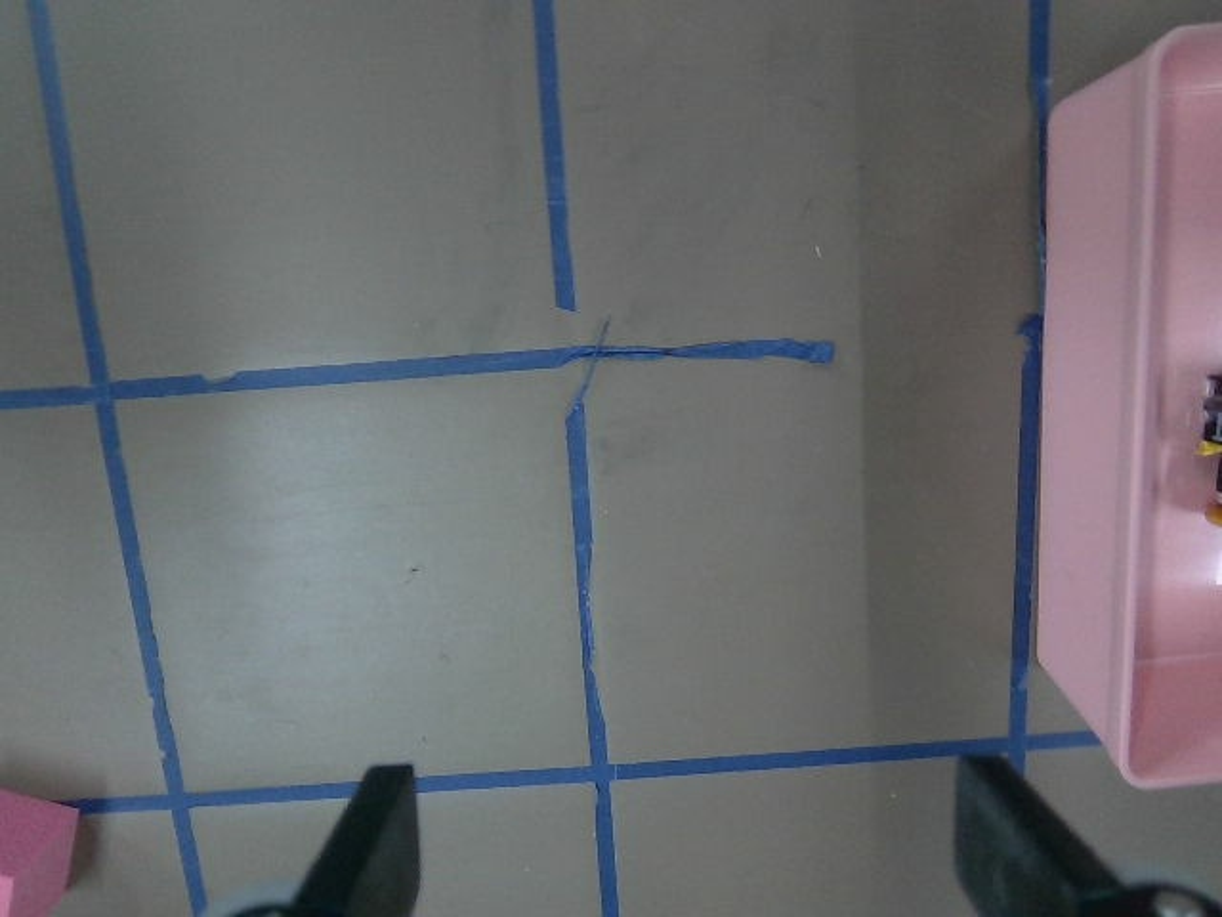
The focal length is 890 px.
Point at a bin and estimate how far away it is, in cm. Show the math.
Pixel: (1108, 478)
Opposite edges: (1129, 63), (1129, 782)
Apparent span = 782 - 63 = 719 px
Real span ~ 30.5 cm
Depth = focal length * real span / apparent span = 890 * 30.5 / 719 = 37.8 cm
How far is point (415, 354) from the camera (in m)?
0.455
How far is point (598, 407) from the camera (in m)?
0.460
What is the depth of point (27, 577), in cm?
48.1
